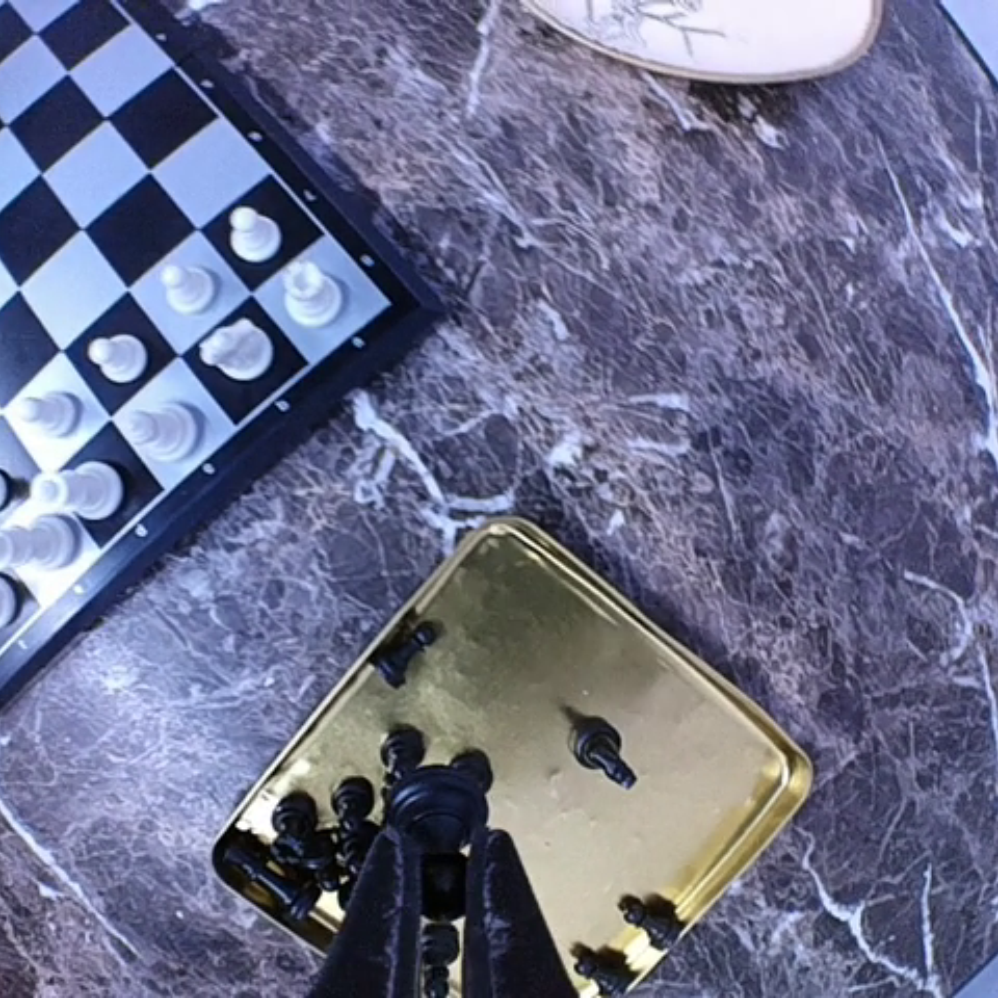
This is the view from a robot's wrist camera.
The arm's lateral step to align the jaws with the board at pixel x=7, y=175 is 16.4 cm left.
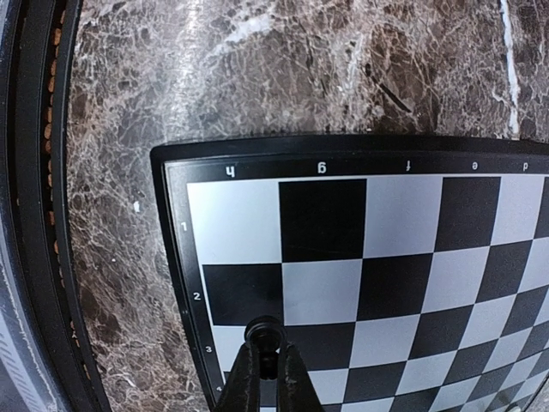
The arm's lateral step to align the jaws with the board at pixel x=399, y=263 is 5.3 cm right.
